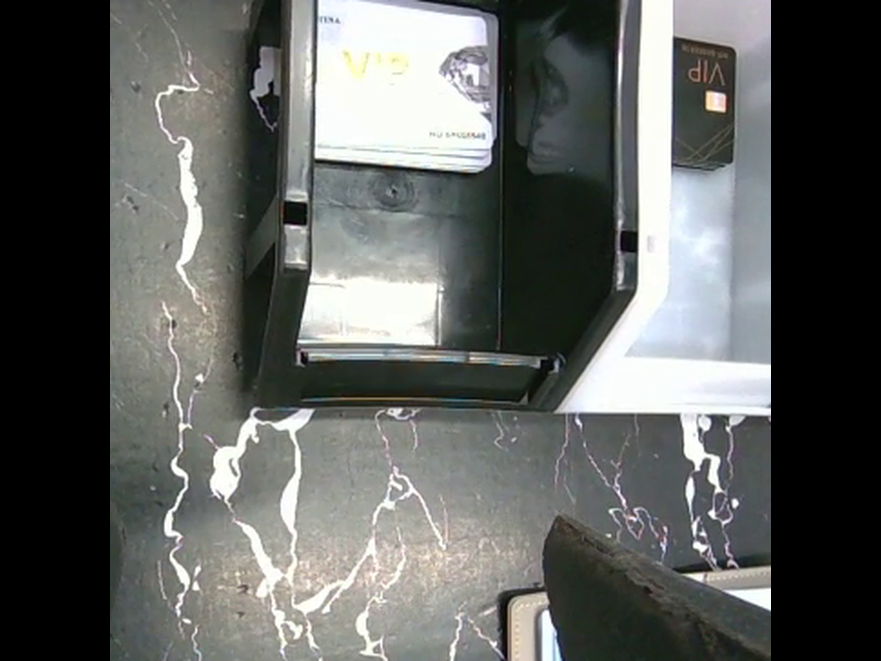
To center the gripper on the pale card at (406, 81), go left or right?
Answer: It's right for the pale card at (406, 81).
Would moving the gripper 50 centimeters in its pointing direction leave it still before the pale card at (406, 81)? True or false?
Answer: false
